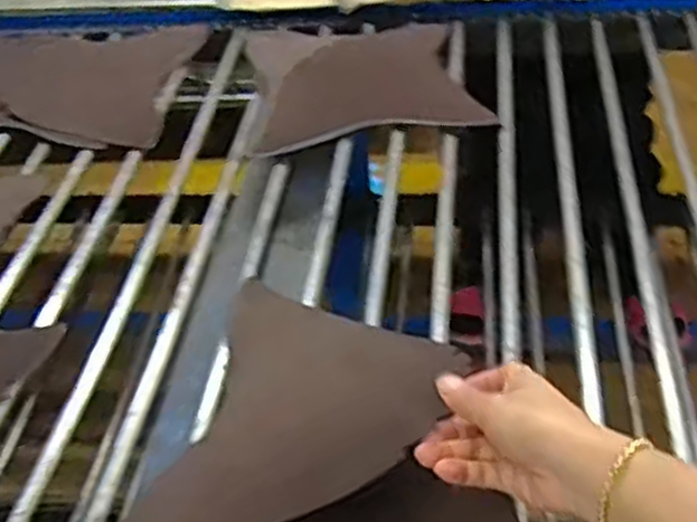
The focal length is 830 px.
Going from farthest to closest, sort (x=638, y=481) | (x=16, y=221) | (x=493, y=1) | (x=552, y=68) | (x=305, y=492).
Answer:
(x=493, y=1)
(x=552, y=68)
(x=16, y=221)
(x=305, y=492)
(x=638, y=481)

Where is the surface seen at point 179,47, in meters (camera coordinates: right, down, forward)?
(-0.215, -0.273, 1.069)

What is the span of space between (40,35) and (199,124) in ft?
1.104

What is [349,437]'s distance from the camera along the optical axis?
598 millimetres

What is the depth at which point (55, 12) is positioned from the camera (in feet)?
3.861

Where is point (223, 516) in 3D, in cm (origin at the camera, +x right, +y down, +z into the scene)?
(-8.4, 17.3, 56.7)

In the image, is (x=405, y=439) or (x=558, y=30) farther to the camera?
(x=558, y=30)

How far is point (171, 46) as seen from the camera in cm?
107.4

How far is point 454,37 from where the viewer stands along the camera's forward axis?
1022 millimetres

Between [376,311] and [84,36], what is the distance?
64.8 centimetres

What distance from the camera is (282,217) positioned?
87.1 cm

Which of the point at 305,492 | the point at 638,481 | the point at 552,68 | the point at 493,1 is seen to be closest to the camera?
the point at 638,481

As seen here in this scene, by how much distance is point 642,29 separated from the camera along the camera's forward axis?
99.9 centimetres

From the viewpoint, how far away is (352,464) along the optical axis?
58.2 cm

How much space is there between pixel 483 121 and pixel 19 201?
48.4cm

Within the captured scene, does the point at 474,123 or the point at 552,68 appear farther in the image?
the point at 552,68

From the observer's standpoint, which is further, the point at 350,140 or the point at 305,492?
the point at 350,140

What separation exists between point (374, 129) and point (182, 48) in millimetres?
321

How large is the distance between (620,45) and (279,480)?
68.1 cm

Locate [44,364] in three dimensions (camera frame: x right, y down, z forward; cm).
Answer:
(-25.0, 8.5, 69.5)

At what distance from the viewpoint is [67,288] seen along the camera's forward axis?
761mm

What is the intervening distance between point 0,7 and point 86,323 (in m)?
0.686

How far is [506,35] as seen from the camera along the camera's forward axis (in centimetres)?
101.9
